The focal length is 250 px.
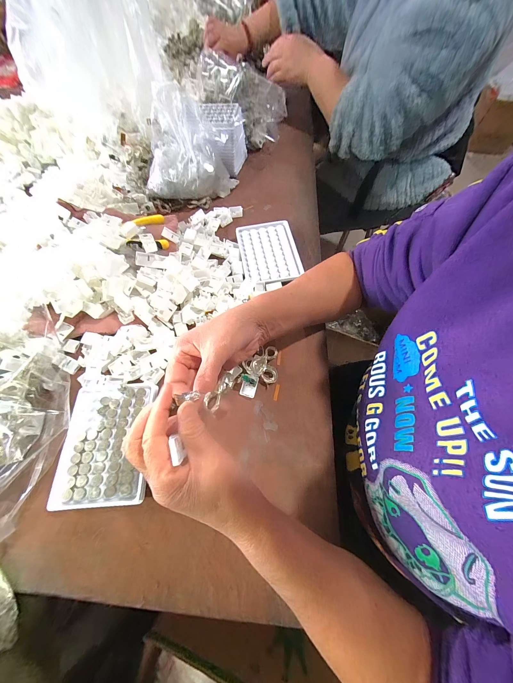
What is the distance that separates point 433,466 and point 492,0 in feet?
2.52

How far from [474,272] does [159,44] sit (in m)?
1.00

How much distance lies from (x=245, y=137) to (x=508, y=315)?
2.042 ft

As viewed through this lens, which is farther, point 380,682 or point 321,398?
point 321,398

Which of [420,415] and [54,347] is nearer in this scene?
[420,415]

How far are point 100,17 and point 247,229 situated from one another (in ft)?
1.54

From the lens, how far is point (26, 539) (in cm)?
26.6

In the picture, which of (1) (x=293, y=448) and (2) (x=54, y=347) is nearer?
(1) (x=293, y=448)

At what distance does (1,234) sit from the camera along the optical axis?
1.471 feet

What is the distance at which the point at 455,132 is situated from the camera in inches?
25.91

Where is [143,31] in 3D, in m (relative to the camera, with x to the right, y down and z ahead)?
(-0.223, -0.612, 0.489)

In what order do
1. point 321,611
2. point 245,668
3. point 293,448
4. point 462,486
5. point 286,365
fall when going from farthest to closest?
point 245,668 > point 286,365 > point 293,448 > point 321,611 > point 462,486

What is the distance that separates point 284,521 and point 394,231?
12.90 inches

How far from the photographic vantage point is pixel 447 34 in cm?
45.6

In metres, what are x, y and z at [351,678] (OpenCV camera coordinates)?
(0.067, 0.238, 0.175)

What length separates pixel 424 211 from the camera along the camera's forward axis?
0.25 meters

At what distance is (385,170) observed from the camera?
70.9 centimetres

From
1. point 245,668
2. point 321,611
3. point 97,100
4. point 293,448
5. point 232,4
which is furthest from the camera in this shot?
point 232,4

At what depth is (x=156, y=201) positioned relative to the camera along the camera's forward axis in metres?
0.51

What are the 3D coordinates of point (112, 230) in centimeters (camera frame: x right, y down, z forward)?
(-22.5, -17.4, 38.8)

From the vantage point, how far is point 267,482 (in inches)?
10.95

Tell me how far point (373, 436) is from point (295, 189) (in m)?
0.52

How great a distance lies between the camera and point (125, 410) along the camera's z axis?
29.9 cm
